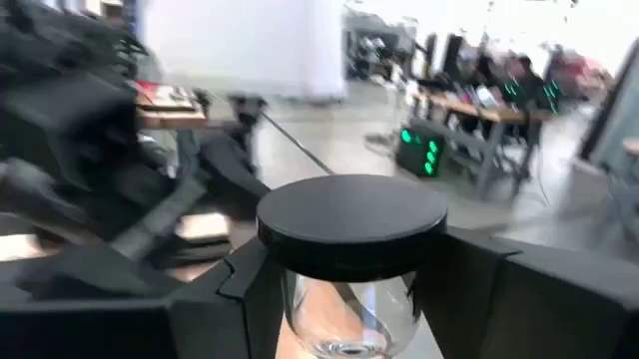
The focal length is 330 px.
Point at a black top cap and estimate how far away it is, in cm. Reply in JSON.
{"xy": [349, 224], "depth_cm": 7.6}
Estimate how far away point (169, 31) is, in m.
0.325
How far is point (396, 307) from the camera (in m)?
0.080
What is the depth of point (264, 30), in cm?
32.1
